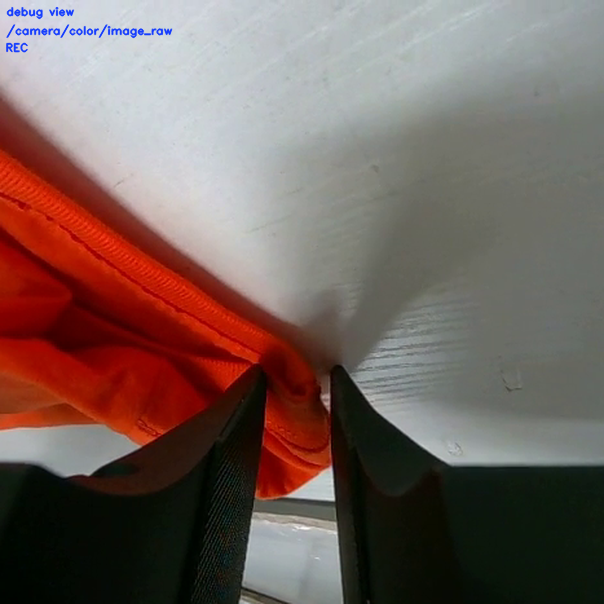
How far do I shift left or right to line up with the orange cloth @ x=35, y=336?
That's 7.6cm to the left.
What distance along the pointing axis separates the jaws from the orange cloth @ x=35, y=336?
0.6cm or so.
